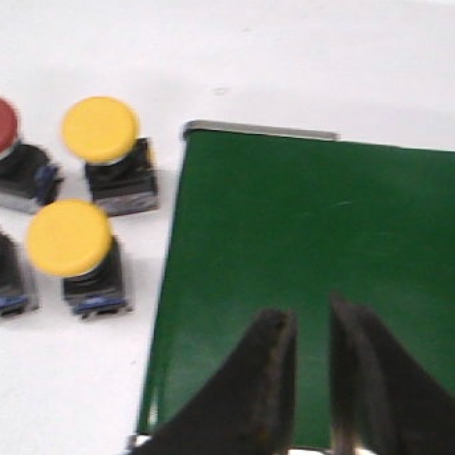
Q: How wide should I open the fingers to get around the yellow button at (68,236) (cm)? Round it.
A: 4
Q: Checking: how far is the yellow button at (68,236) from my camera right now (cm)? Round it.
A: 29
